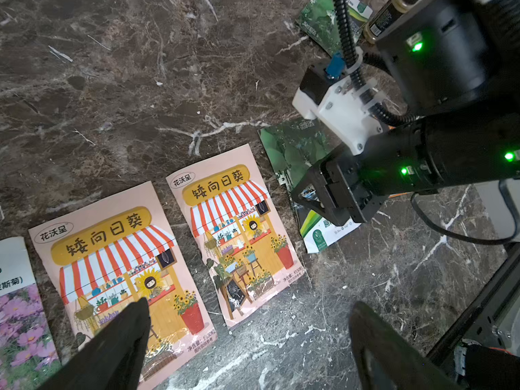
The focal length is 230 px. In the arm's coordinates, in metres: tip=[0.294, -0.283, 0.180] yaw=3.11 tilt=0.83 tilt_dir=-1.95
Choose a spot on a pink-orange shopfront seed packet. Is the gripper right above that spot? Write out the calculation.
Pink-orange shopfront seed packet: at (250, 258)
Going straight down, the gripper lands at: (192, 281)
Error right in the picture ≈ 0.065 m
Error up in the picture ≈ 0.022 m
Picture right, in the arm's axes = (cos(yaw), sin(yaw)) = (cos(3.11), sin(3.11)) = (-1.000, 0.032)
Picture up, in the arm's axes = (-sin(yaw), cos(yaw)) = (-0.032, -1.000)
Move = error right × picture right + error up × picture up = 0.065 × (-1.000, 0.032) + 0.022 × (-0.032, -1.000) = (-0.066, -0.020) m
Target = tip + move = (0.294, -0.283) + (-0.066, -0.020) = (0.228, -0.303) m
Distance to move = √((-0.066)² + (-0.020)²) = 0.069 m
Lined up (within 0.02 m)? 0.069 ≥ 0.02, so no
